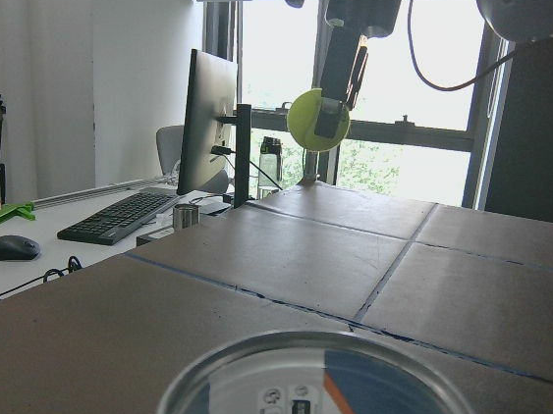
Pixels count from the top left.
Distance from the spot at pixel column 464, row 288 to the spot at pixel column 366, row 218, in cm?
39 centimeters.
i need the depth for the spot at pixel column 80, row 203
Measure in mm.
1379 millimeters.
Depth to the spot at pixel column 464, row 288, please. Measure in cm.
72 centimeters.
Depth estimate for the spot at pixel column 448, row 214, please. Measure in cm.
118 centimeters.
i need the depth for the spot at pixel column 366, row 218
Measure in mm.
1085 millimeters.
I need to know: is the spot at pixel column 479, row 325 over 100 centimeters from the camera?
No.
